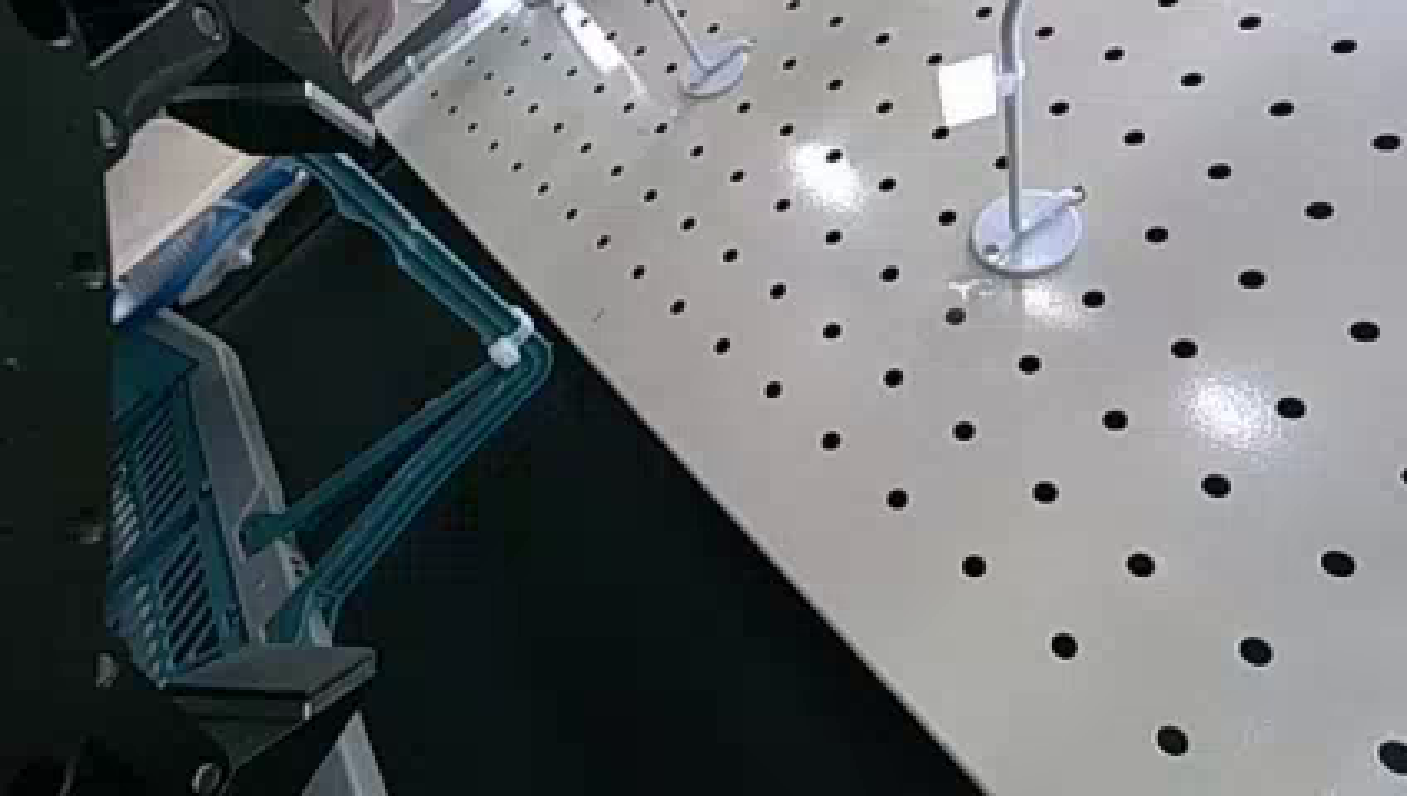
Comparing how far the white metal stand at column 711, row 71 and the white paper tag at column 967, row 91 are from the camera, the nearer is the white paper tag.
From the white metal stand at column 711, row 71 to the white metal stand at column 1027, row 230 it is 17.4 cm.
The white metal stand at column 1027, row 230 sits 23.6 cm from the camera.
